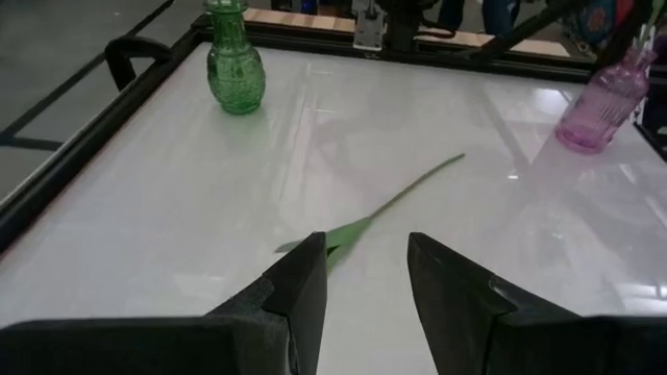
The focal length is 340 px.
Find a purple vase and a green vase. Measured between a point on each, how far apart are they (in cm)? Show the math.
Purple vase: at (617, 89), depth ~ 40.5 cm
Green vase: at (237, 77), depth ~ 42.2 cm
Gap across the image ~ 46.6 cm
Depth gap = 42.2 - 40.5 = 1.7 cm
Total distance = sqrt(gap across the image**2 + depth gap**2) = sqrt(46.6**2 + 1.7**2) = 46.6 cm
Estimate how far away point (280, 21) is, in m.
0.671
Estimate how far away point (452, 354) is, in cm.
7.5
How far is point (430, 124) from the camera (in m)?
0.480
